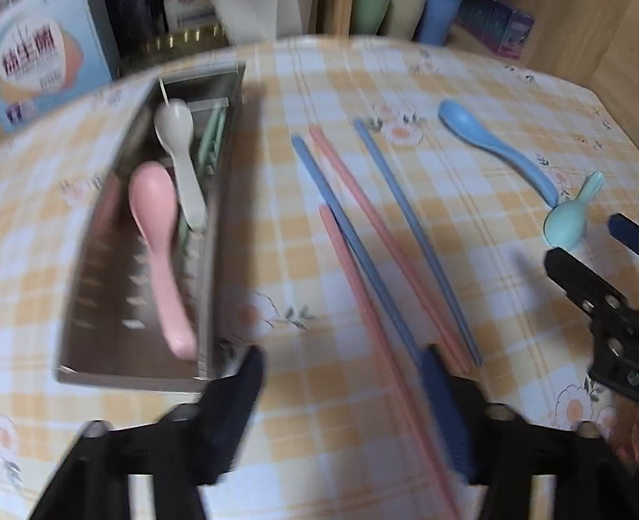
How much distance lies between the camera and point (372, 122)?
279 mm

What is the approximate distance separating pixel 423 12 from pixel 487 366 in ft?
1.704

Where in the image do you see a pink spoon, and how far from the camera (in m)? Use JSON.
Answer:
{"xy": [155, 243], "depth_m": 0.189}

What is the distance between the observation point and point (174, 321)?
164 mm

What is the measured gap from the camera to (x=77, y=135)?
280 millimetres

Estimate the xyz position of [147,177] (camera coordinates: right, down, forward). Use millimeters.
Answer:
(-129, -61, 211)

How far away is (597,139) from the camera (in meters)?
0.324

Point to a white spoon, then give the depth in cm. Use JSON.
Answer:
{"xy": [181, 154], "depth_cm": 22.7}

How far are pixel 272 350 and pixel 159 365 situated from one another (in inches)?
2.77

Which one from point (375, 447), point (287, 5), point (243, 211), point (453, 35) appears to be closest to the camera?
point (375, 447)

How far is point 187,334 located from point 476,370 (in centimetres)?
16.9

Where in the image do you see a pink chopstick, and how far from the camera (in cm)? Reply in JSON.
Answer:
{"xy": [378, 338], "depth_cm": 17.8}

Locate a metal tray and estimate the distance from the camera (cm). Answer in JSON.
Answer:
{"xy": [82, 311], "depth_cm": 15.2}

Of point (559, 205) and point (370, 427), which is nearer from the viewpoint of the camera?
point (370, 427)

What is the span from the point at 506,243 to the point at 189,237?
0.233m

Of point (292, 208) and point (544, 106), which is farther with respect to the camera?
point (544, 106)

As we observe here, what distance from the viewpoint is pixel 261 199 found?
229 mm

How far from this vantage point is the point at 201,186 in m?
0.233

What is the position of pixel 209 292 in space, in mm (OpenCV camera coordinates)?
(-53, 16, 149)

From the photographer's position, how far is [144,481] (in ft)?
0.431

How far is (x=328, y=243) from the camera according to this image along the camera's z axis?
21.1 centimetres
